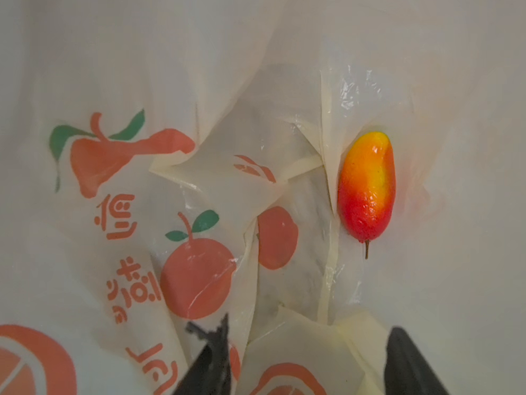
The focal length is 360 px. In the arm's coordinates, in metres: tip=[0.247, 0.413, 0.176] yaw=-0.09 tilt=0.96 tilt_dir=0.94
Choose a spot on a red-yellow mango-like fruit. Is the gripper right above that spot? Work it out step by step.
Red-yellow mango-like fruit: pixel (365, 188)
Where the gripper would land: (162, 304)
Error right in the picture ~ 0.133 m
Error up in the picture ~ 0.076 m
Picture right, in the arm's axes = (cos(yaw), sin(yaw)) = (cos(-0.09), sin(-0.09)) = (0.996, -0.090)
Picture up, in the arm's axes = (-sin(yaw), cos(yaw)) = (0.090, 0.996)
Move = error right * picture right + error up * picture up = 0.133 * (0.996, -0.090) + 0.076 * (0.090, 0.996) = (0.139, 0.064) m
New position = tip + move = (0.247, 0.413) + (0.139, 0.064) = (0.386, 0.477) m
Distance to move = sqrt(0.139**2 + 0.064**2) = 0.153 m
Lined up (within 0.02 m)? 0.153 >= 0.02, so no
